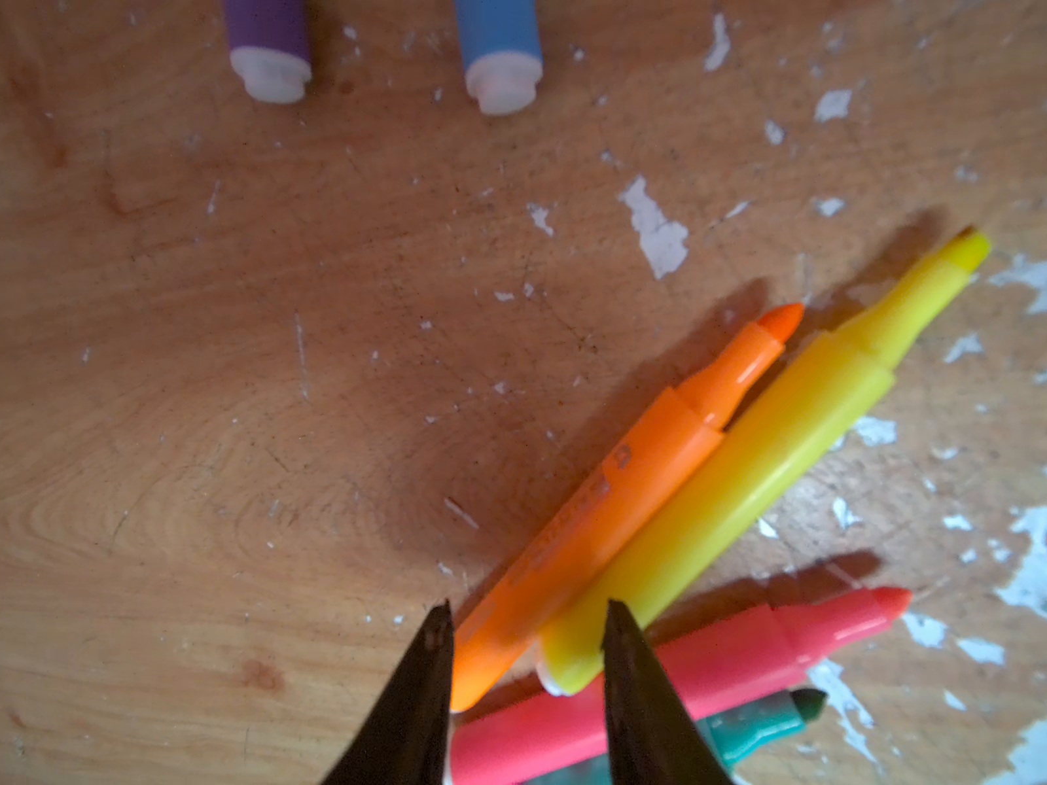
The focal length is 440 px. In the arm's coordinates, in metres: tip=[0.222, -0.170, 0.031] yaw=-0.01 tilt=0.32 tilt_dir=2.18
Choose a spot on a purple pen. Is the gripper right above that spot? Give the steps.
Purple pen: at (269, 50)
Going straight down, the gripper lands at: (524, 593)
Offset right in the image ~ -0.053 m
Offset up in the image ~ 0.112 m
Image right, in the arm's axes = (cos(yaw), sin(yaw)) = (cos(-0.01), sin(-0.01)) = (1.000, -0.010)
Image up, in the arm's axes = (-sin(yaw), cos(yaw)) = (0.010, 1.000)
Move = offset right * image right + offset up * image up = -0.053 * (1.000, -0.010) + 0.112 * (0.010, 1.000) = (-0.052, 0.113) m
Target = tip + move = (0.222, -0.170) + (-0.052, 0.113) = (0.170, -0.057) m
Distance to move = sqrt((-0.052)**2 + 0.113**2) = 0.124 m
Lined up (within 0.02 m)? 0.124 >= 0.02, so no
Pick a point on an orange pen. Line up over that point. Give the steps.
Orange pen: at (671, 439)
Going straight down, the gripper lands at: (524, 593)
Offset right in the image ~ 0.032 m
Offset up in the image ~ 0.038 m
Image right, in the arm's axes = (cos(yaw), sin(yaw)) = (cos(-0.01), sin(-0.01)) = (1.000, -0.010)
Image up, in the arm's axes = (-sin(yaw), cos(yaw)) = (0.010, 1.000)
Move = offset right * image right + offset up * image up = 0.032 * (1.000, -0.010) + 0.038 * (0.010, 1.000) = (0.032, 0.038) m
Target = tip + move = (0.222, -0.170) + (0.032, 0.038) = (0.254, -0.132) m
Distance to move = sqrt(0.032**2 + 0.038**2) = 0.050 m
Lined up already (within 0.02 m)? 0.050 >= 0.02, so no
